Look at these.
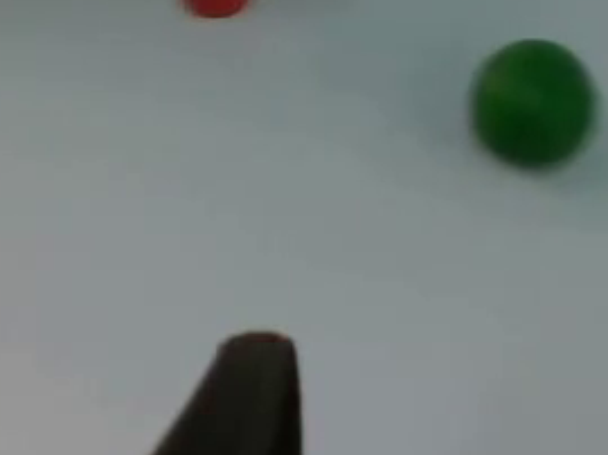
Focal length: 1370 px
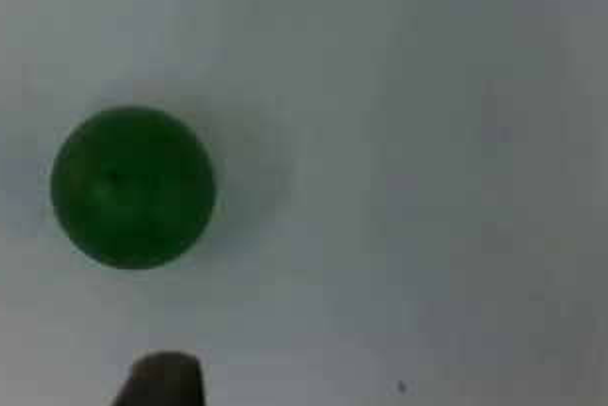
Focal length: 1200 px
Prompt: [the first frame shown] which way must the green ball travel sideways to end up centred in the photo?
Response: Left.

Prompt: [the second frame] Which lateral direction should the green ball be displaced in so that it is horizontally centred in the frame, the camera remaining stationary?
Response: Right.

